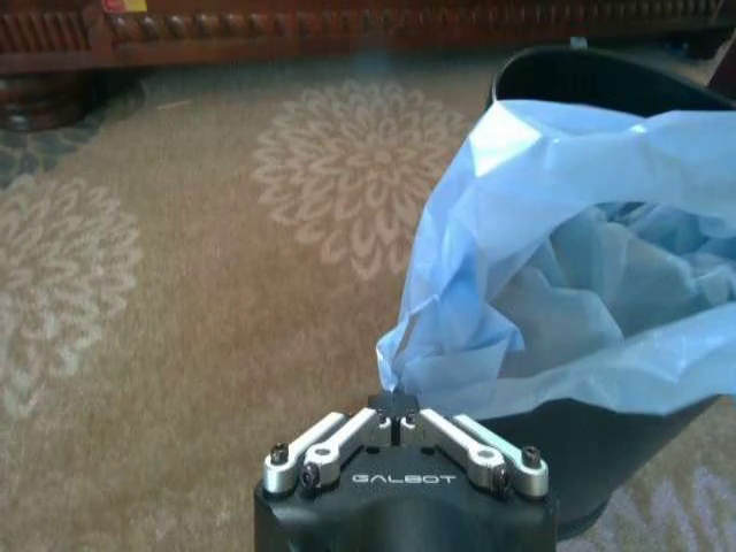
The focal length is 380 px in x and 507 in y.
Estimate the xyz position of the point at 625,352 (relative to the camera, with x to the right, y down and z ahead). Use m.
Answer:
(0.117, 0.026, 0.174)

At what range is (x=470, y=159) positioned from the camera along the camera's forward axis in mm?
186

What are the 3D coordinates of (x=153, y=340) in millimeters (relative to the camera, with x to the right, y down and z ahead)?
(-254, 53, 428)

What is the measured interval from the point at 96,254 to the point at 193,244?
0.119 meters

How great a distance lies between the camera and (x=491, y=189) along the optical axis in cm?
17.4

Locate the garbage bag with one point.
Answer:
[575, 265]

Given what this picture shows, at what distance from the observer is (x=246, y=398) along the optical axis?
402 millimetres

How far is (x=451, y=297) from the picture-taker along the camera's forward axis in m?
0.181

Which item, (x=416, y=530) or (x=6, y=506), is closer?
(x=416, y=530)

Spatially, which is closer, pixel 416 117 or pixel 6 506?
pixel 6 506

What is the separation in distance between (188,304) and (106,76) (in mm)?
516

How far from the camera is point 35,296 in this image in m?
0.441

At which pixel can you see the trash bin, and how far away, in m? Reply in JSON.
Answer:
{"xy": [598, 86], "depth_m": 0.333}

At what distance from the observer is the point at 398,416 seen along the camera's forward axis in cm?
16.2

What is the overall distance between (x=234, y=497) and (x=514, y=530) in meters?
0.306

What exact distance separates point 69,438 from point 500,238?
1.376 ft

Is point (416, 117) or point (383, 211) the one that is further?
point (416, 117)

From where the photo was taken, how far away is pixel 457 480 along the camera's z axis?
0.124 m

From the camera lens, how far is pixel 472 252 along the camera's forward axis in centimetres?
17.4
